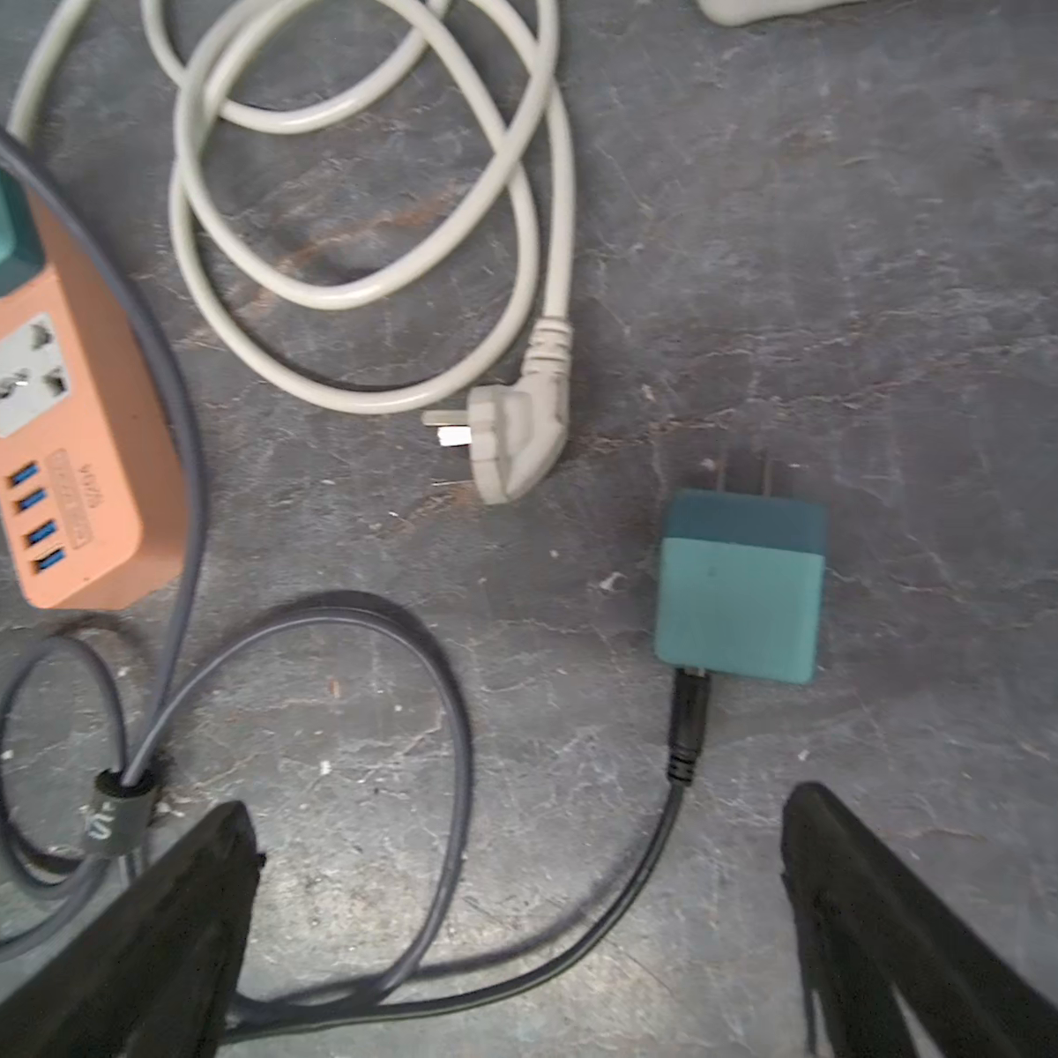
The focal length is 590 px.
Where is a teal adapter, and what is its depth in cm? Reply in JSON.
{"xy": [741, 545], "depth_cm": 15.9}
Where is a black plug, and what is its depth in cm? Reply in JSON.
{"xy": [689, 721], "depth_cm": 17.6}
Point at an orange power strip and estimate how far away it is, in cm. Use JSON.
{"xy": [77, 446], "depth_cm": 20.2}
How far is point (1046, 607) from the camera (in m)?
0.169
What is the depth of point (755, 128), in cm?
20.3
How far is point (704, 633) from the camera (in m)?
0.160
